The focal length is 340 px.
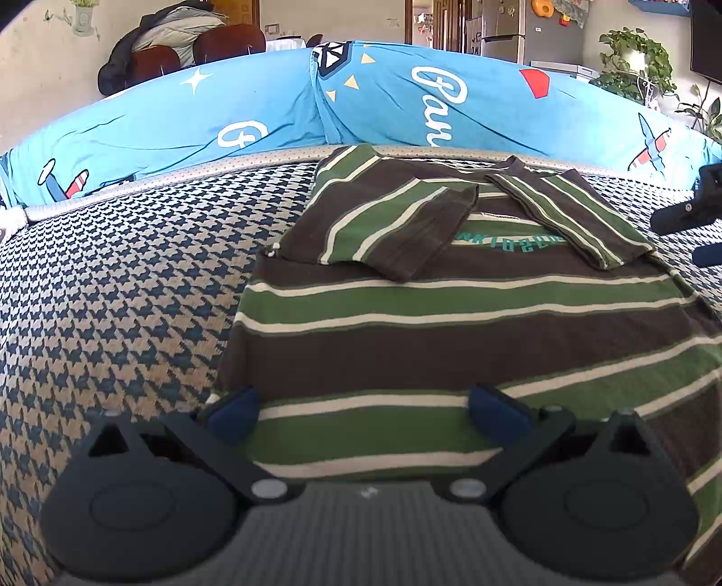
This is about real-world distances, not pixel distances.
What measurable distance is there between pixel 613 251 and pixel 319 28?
14.024ft

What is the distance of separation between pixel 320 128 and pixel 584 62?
254.0 cm

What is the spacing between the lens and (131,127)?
0.38 m

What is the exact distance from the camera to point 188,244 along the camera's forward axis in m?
0.27

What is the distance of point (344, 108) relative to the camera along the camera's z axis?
0.41 meters

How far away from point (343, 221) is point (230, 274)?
0.09m

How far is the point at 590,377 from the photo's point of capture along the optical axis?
14.9cm

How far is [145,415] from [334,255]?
0.504ft

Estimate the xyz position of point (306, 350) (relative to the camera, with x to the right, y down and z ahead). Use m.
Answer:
(-0.032, 0.020, 0.170)

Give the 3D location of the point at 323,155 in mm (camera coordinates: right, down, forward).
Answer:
(-60, -208, 412)

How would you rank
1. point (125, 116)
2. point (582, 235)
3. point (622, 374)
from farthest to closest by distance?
point (125, 116)
point (582, 235)
point (622, 374)

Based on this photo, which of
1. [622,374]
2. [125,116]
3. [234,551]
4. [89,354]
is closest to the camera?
[234,551]

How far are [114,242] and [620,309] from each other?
468 millimetres

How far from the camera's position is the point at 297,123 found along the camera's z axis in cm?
41.1

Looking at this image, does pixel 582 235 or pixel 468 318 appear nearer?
pixel 468 318

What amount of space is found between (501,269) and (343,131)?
12.71 inches

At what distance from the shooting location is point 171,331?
0.18 meters

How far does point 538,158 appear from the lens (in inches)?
17.23

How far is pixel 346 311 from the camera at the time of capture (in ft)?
0.63

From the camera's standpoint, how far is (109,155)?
38.8 cm

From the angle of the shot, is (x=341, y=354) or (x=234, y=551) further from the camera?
(x=341, y=354)

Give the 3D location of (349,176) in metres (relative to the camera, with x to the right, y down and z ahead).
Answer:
(-0.018, -0.132, 0.311)

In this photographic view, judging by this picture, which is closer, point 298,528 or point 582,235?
point 298,528
